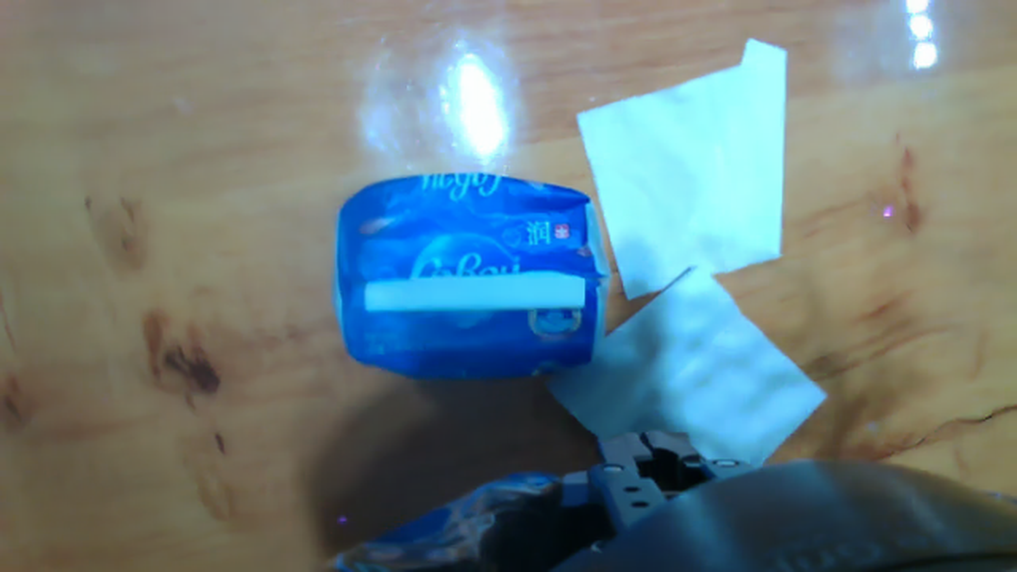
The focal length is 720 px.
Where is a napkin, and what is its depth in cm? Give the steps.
Location: (684, 143)
Edge pixels: (681, 84), (732, 269)
Size in the image = √((732 - 681)² + (269 - 84)²) = 192 px
Actual size ≈ 11.6 cm
Distance from the camera = focal length · actual size / size in the image = 720 · 11.6 / 192 = 43.5 cm
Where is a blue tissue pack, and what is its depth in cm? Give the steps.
Location: (464, 224)
Edge pixels: (337, 276), (606, 276)
Size in the image = 606 - 337 = 269 px
Actual size ≈ 14.4 cm
Distance from the camera = focal length · actual size / size in the image = 720 · 14.4 / 269 = 38.5 cm
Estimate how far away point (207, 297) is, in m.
0.416
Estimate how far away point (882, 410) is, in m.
0.466
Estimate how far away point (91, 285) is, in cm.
40.8
